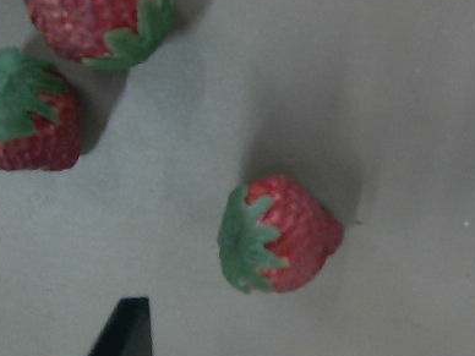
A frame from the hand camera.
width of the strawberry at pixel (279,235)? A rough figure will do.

32 millimetres

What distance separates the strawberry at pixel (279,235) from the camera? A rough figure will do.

It's roughly 147 millimetres from the lens.

